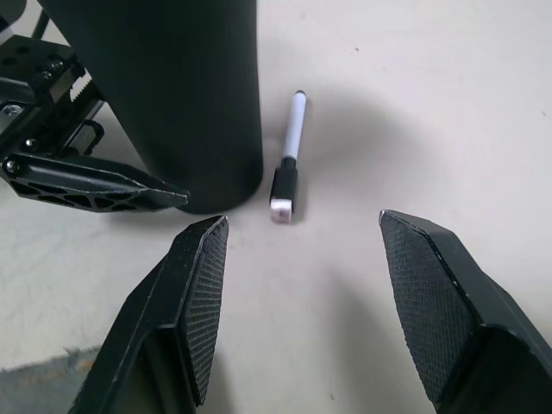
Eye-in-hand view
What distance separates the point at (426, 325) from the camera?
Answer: 7.4 cm
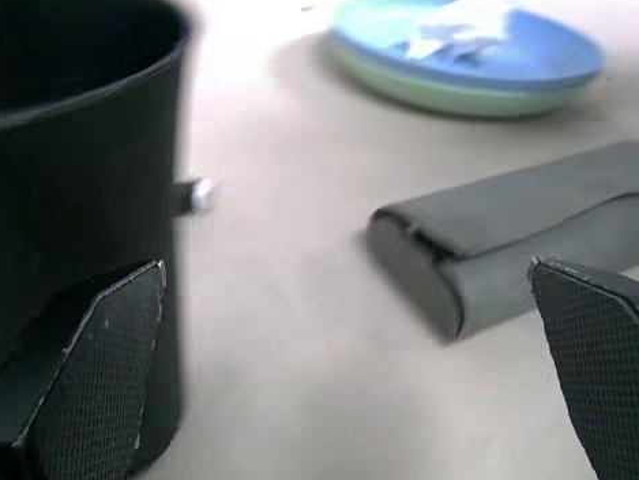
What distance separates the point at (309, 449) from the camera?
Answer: 14.1 cm
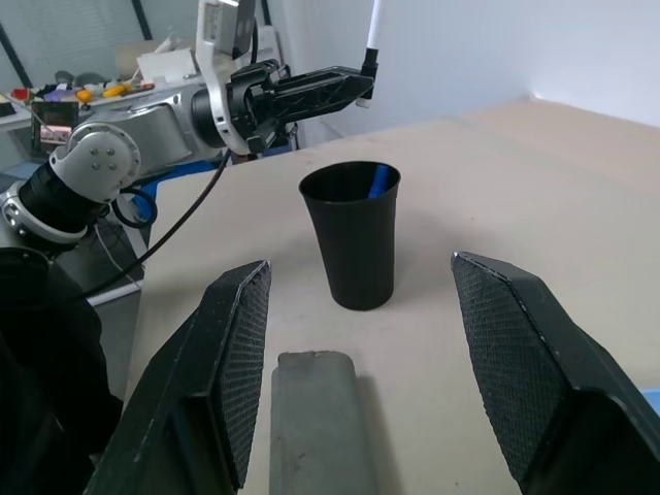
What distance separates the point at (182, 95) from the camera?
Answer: 32.4 cm
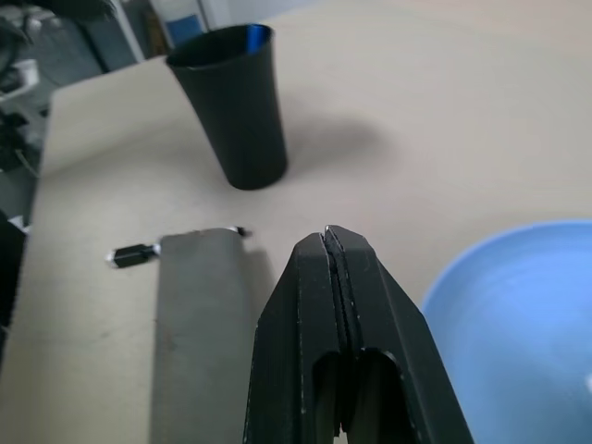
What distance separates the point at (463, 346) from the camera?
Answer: 18.1 cm
